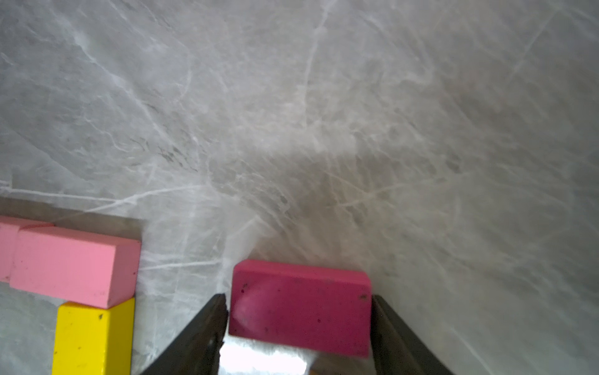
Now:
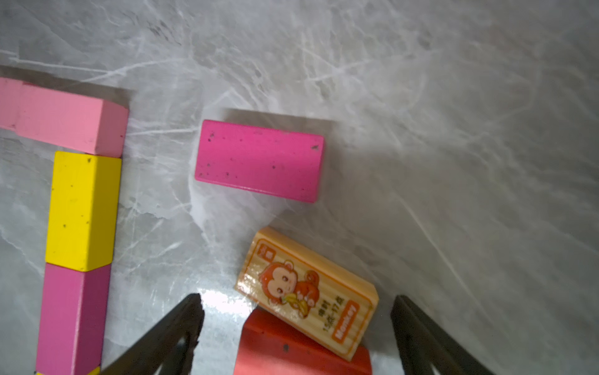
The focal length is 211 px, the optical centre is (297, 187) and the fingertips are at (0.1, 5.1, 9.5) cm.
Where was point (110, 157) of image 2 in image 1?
[123, 302]
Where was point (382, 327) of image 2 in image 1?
out of view
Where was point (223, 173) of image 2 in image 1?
[261, 328]
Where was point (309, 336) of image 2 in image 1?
out of view
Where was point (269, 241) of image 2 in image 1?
out of view
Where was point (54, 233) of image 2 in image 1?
out of view
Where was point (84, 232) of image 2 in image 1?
out of view
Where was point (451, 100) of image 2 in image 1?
[489, 223]
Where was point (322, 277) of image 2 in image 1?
out of view
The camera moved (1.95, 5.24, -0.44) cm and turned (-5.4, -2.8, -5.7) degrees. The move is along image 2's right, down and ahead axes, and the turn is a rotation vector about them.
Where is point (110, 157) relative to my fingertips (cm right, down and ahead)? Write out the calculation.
Same point in image 1: (123, 302)
Lens distortion: small
Without the rotation = (123, 302) rotated by (5.4, 2.8, 5.7) degrees = (137, 258)
Disparity in y = 258 − 157 = 101 px
Pixels from centre = 258 − 187 = 71 px
Depth = (focal length × move down − pixels from centre × move ahead) / disparity = (211 × 5.24 − 71 × (-0.44)) / 101 = (1105.64 − (-31.24)) / 101 = 1136.88 / 101 = 11.3 cm
Right of the camera = (x − centre x) × depth / focal length = (110 − 297) × 11.3 / 211 = -10.0 cm
Down from the camera = (y − centre y) × depth / focal length = (157 − 187) × 11.3 / 211 = -1.6 cm
From the fingertips = (right, down, depth) − fingertips = (-10.0, -1.6, 11.3) − (0.1, 5.1, 9.5) = (-10.1, -6.7, 1.8) cm
Between the fingers? no
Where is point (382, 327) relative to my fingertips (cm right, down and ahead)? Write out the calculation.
Same point in image 1: out of view, so can't triangulate
Depth ≈ 10.2 cm
Right of the camera ≈ 4.1 cm
Down from the camera ≈ 6.4 cm
From the fingertips = (right, down, depth) − fingertips = (4.1, 6.4, 10.2) − (0.1, 5.1, 9.5) = (4.0, 1.3, 0.7) cm
Between the fingers? maybe
